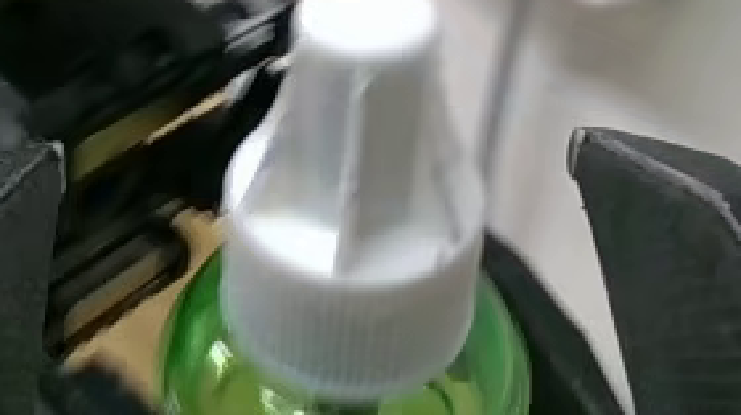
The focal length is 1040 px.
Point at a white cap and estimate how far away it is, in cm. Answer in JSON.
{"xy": [353, 191], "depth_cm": 10.9}
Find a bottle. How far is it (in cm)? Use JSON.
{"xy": [348, 376], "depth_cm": 12.0}
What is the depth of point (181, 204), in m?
0.18
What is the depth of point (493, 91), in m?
0.33
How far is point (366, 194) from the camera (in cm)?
10.9
